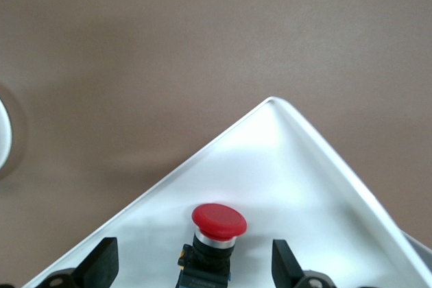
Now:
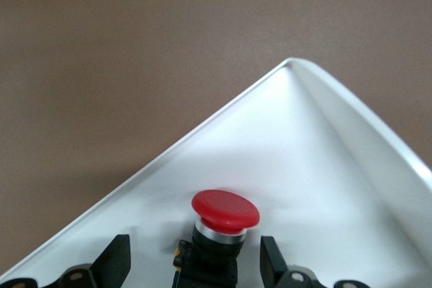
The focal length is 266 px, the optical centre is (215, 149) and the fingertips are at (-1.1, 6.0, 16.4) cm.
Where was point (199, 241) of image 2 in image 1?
[197, 246]
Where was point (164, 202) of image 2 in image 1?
[172, 212]
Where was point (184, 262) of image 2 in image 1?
[186, 262]
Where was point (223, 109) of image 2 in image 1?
[218, 138]
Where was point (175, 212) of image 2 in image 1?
[180, 221]
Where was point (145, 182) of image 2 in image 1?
[156, 197]
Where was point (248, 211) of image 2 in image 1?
[237, 222]
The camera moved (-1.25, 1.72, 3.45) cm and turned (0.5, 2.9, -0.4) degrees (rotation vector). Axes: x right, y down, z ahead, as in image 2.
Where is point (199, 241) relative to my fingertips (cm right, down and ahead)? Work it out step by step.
Same point in image 1: (197, 246)
Lens distortion: small
Corrected for the turn = (197, 246) rotated by (-0.5, -2.9, 0.4) degrees = (183, 249)
Shift in x = 183 - 199 = -16 px
Pixels from centre = 183 - 215 = -32 px
Depth = (focal length * move right - pixels from centre * move ahead) / shift = (266 * (-1.25) - (-32) * 3.45) / (-16) = (-332.5 - (-110.4)) / (-16) = -222.1 / (-16) = 13.9 cm
Right of the camera = (x - centre x) * depth / focal length = (199 - 215) * 13.9 / 266 = -0.8 cm
Down from the camera = (y - centre y) * depth / focal length = (241 - 149) * 13.9 / 266 = 4.8 cm
Offset = (right, down, depth) - fingertips = (-0.8, 4.8, 13.9) - (-1.1, 6.0, 16.4) = (0.3, -1.2, -2.5) cm
Between the fingers? maybe
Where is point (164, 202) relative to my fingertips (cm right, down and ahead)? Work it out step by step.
Same point in image 1: (172, 212)
Lens distortion: small
Corrected for the turn = (172, 212) rotated by (-0.5, -2.9, 0.4) degrees = (157, 215)
Shift in y = 215 - 202 = 13 px
Pixels from centre = 215 - 149 = 66 px
Depth = (focal length * move down - pixels from centre * move ahead) / shift = (266 * 1.72 - 66 * 3.45) / 13 = (457.52 - 227.7) / 13 = 229.82 / 13 = 17.7 cm
Right of the camera = (x - centre x) * depth / focal length = (164 - 215) * 17.7 / 266 = -3.4 cm
Down from the camera = (y - centre y) * depth / focal length = (202 - 149) * 17.7 / 266 = 3.5 cm
Offset = (right, down, depth) - fingertips = (-3.4, 3.5, 17.7) - (-1.1, 6.0, 16.4) = (-2.3, -2.5, 1.3) cm
Between the fingers? no
